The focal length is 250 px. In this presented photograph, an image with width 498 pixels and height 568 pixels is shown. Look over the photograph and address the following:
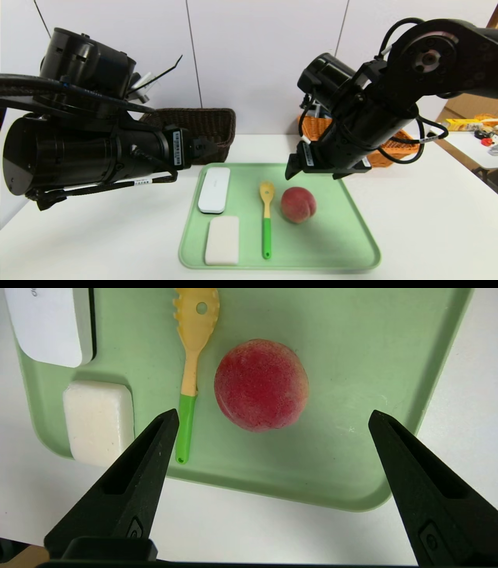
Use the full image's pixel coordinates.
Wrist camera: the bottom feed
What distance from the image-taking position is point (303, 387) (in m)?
0.18

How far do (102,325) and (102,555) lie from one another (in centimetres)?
24.3

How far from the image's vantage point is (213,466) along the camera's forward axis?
0.27 metres

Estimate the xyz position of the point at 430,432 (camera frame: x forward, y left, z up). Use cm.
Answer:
(23.4, -16.7, -0.1)

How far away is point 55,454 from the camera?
289mm

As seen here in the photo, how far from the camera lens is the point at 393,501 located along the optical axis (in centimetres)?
26.0

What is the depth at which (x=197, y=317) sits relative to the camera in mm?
216

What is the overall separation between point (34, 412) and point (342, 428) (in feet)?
1.06

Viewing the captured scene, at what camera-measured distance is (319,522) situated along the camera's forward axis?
27.8 centimetres

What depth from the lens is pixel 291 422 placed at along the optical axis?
0.18 meters

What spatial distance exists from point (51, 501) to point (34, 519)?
4.2cm

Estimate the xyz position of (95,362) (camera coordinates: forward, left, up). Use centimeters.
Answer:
(24.8, 15.3, 6.8)

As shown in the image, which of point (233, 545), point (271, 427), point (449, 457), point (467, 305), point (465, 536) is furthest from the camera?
point (233, 545)

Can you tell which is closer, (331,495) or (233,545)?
(331,495)

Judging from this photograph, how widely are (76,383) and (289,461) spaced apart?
0.22 metres

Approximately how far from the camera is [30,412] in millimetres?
270

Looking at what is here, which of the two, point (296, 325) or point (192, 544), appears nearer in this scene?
point (296, 325)
